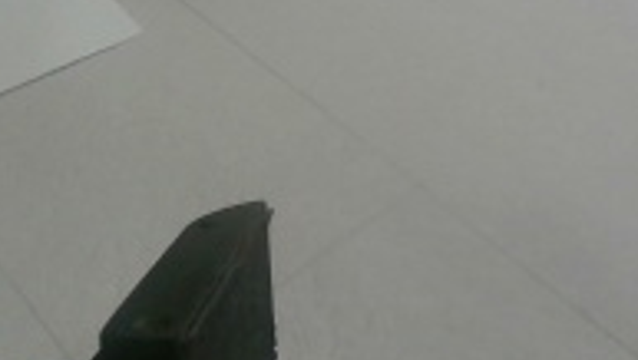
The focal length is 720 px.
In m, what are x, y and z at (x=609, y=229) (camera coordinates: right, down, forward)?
(0.076, 0.013, 0.179)

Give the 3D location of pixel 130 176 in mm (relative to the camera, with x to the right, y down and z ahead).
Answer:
(-47, -1, 192)

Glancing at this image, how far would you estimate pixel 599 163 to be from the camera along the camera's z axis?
0.20 metres

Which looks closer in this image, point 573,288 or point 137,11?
point 573,288

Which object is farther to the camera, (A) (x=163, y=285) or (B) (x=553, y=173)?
(B) (x=553, y=173)

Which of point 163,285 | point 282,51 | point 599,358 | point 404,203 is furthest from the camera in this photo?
point 282,51

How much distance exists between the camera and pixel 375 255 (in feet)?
0.57

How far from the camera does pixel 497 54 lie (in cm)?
22.8

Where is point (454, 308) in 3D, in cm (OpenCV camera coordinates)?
(3.2, 3.0, 16.3)

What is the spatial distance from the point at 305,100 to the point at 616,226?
9.4cm

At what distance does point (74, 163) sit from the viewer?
0.20 meters

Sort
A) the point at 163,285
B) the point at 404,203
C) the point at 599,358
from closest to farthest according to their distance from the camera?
the point at 163,285, the point at 599,358, the point at 404,203

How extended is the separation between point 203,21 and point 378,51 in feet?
0.19

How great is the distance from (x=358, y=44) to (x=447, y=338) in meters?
0.11

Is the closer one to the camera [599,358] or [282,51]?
[599,358]

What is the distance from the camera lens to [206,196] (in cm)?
18.7

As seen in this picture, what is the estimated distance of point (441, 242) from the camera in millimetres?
177

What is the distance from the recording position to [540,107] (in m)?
0.21

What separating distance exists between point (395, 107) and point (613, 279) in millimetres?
80

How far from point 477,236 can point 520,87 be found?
0.204 feet

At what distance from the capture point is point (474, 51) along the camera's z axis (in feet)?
0.75

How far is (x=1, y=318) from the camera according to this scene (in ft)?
0.54
